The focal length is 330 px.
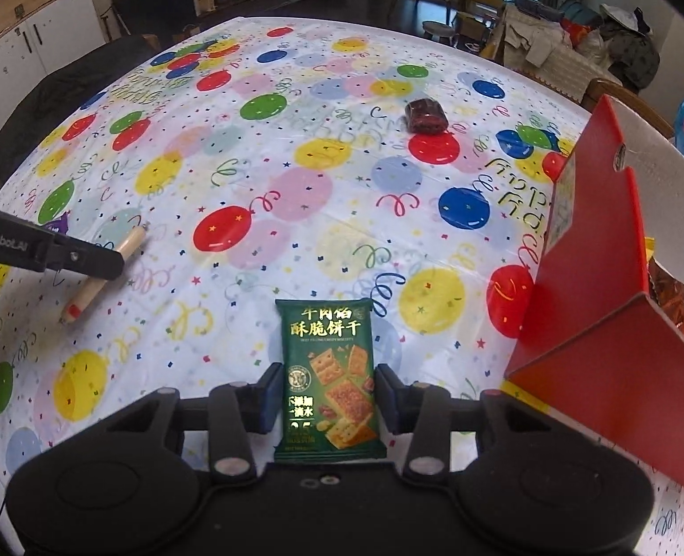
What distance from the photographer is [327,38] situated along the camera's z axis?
394mm

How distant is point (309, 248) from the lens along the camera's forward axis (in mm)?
206

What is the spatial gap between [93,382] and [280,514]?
0.603 ft

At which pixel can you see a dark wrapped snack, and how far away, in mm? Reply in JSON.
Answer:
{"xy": [425, 117], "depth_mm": 256}

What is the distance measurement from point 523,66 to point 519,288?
1.836 m

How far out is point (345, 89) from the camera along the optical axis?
1.007 ft

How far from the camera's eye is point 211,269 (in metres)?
0.196

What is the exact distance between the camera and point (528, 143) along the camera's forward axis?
0.283 metres

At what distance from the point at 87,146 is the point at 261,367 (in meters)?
0.329

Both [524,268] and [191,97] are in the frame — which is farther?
[191,97]

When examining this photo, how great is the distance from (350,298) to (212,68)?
36.6 cm

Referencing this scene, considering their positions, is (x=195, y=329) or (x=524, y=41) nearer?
(x=195, y=329)

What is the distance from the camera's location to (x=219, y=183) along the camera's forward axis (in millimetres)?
233

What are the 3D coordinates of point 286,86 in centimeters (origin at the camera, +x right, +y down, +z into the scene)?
(-5.7, -20.7, 31.1)

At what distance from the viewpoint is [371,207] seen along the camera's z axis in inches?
8.82

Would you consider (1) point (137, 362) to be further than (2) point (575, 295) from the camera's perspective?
Yes

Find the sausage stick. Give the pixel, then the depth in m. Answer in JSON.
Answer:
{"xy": [130, 243], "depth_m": 0.184}

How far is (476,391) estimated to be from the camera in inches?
6.47

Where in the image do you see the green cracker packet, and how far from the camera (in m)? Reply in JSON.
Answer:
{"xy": [327, 378], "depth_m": 0.141}

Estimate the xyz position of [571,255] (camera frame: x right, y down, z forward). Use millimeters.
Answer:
(131, -14, 156)
